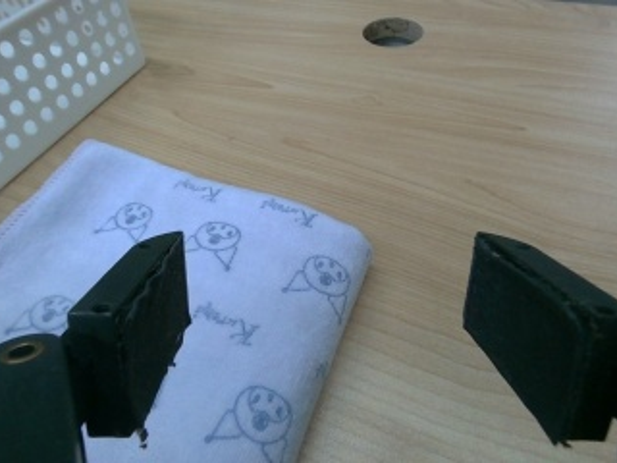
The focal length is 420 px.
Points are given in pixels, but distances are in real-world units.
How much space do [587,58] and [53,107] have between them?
1.238 ft

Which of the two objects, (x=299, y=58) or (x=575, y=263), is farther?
(x=299, y=58)

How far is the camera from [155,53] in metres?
0.36

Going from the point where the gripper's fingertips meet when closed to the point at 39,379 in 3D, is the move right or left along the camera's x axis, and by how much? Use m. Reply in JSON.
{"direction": "left", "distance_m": 0.041}

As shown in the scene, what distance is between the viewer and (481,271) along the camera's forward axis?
9.2 centimetres

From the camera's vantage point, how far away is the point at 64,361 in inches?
2.35

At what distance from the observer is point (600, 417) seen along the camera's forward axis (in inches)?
2.73

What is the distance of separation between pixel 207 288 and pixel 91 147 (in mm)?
117

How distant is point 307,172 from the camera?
0.831 feet

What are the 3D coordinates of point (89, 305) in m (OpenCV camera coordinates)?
(-0.035, 0.012, 0.065)

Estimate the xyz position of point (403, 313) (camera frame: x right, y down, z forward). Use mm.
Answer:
(43, 37, 192)

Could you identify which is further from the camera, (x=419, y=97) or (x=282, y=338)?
(x=419, y=97)

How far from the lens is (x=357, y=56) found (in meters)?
0.33

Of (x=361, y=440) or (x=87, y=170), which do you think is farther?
(x=87, y=170)

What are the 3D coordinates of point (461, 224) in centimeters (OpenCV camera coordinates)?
(8.0, -0.4, 22.2)

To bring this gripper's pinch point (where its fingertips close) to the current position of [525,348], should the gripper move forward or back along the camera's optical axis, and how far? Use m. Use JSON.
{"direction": "back", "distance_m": 0.034}

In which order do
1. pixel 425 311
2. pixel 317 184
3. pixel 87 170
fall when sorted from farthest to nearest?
pixel 317 184 → pixel 87 170 → pixel 425 311

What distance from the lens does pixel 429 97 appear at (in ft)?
0.96

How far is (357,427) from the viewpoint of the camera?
163mm

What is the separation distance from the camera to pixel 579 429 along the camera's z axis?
2.75 inches

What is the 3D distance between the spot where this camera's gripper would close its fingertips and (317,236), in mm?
72

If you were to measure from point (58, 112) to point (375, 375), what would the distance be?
268mm

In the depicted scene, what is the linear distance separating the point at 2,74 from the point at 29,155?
5.5 cm

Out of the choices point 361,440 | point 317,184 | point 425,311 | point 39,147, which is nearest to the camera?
point 361,440

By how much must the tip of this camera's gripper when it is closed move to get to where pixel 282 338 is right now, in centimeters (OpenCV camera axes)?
(-1.4, 3.3, 4.3)

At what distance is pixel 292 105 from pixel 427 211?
12.9 cm

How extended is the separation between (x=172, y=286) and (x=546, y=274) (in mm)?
72
